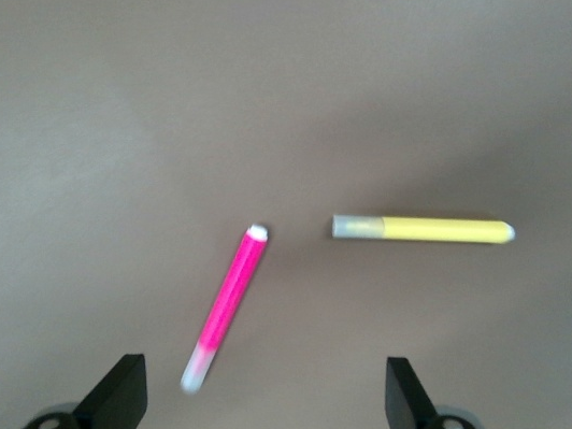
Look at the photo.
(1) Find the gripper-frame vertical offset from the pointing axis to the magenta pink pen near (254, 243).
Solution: 2.5 centimetres up
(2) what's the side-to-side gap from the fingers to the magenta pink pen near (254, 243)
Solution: 1.9 centimetres to the left
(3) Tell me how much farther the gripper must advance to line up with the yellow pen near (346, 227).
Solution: 13.6 centimetres
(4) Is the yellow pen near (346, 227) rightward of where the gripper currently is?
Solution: yes
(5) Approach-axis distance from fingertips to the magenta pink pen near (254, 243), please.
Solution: 13.1 centimetres
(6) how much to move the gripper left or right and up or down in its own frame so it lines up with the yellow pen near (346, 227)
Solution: 4.6 centimetres to the right, 3.6 centimetres up
